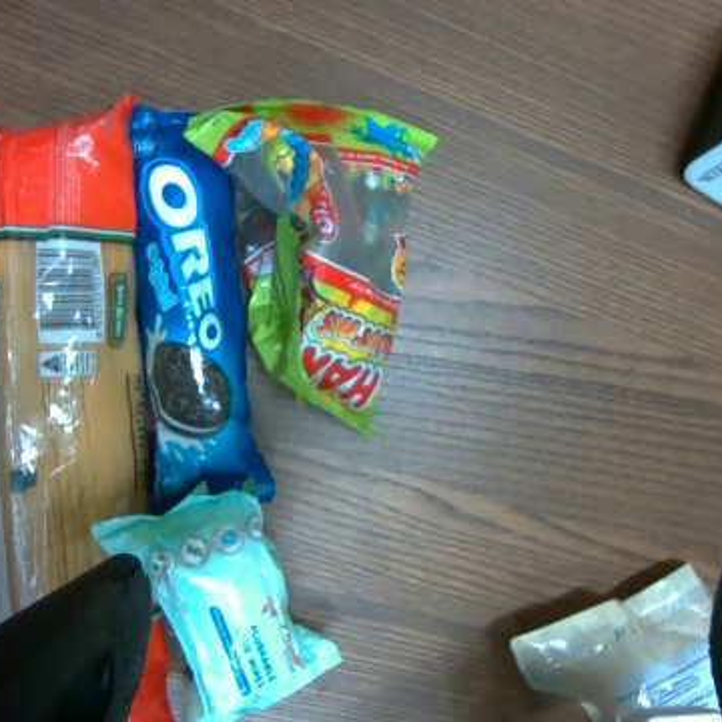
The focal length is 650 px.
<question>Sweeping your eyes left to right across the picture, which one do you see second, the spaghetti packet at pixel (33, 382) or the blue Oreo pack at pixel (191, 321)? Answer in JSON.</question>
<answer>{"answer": "the blue Oreo pack"}</answer>
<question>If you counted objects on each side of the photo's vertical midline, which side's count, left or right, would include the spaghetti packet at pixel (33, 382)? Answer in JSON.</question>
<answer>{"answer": "left"}</answer>
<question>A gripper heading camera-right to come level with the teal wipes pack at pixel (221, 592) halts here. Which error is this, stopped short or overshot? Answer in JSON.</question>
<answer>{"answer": "overshot"}</answer>
